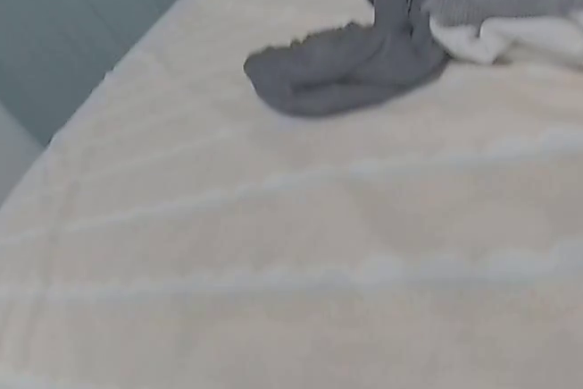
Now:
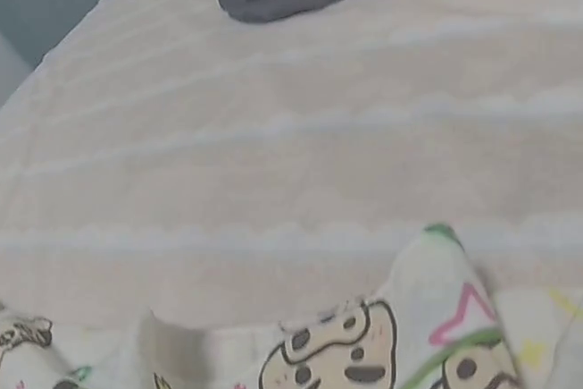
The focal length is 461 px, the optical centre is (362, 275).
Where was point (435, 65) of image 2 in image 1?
[561, 193]
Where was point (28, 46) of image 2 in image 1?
[32, 119]
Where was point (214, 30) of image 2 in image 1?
[255, 124]
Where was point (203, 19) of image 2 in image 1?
[237, 108]
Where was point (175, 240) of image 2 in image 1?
out of view
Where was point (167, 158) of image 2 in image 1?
[232, 304]
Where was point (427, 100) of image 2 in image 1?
[567, 245]
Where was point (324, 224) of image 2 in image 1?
out of view
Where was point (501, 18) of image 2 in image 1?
out of view
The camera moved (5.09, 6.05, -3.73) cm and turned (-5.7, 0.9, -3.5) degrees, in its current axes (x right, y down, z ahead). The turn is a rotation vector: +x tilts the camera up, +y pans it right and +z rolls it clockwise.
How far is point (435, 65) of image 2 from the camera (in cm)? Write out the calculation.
Same point in image 1: (561, 193)
Lens distortion: too large to triangulate
Depth ≈ 23.2 cm
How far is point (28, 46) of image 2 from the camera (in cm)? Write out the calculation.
Same point in image 1: (32, 119)
Lens distortion: too large to triangulate
Depth ≈ 171.3 cm
